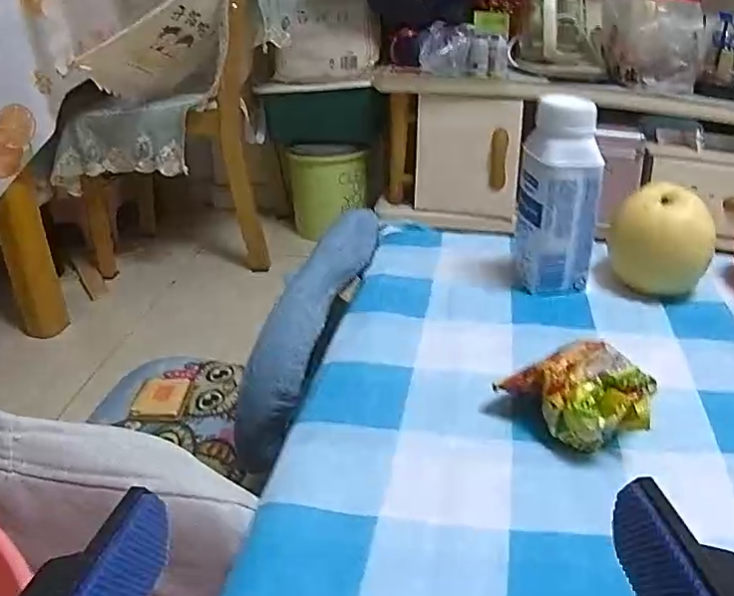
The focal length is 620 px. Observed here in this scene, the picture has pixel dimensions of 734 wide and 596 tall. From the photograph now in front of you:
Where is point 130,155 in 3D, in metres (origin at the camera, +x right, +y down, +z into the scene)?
(-0.542, -0.327, 1.301)

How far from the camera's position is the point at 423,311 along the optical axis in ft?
1.33

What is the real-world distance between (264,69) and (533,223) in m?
1.31

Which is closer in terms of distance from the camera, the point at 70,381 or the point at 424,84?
the point at 70,381

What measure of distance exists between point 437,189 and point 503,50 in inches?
14.62

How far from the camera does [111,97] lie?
1.28m

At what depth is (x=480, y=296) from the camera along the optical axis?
42.1 centimetres

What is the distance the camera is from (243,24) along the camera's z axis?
3.956 feet

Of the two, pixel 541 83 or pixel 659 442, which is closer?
pixel 659 442

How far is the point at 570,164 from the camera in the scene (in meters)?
0.37

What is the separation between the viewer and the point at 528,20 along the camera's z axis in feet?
4.30

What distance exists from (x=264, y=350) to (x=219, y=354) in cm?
85.4

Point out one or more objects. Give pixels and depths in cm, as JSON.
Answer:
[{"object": "white bottle", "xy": [559, 198], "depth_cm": 38.5}, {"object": "grey cushioned seat", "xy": [71, 472], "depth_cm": 26.5}, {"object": "crumpled yellow-green snack wrapper", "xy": [584, 395], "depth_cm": 27.1}]

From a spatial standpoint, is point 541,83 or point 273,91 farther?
point 273,91

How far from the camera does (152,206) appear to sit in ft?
5.62

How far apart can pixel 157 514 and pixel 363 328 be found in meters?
0.28

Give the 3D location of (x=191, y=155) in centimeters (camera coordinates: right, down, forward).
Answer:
(-55.7, -45.4, 185.8)

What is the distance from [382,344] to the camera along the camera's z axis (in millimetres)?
370
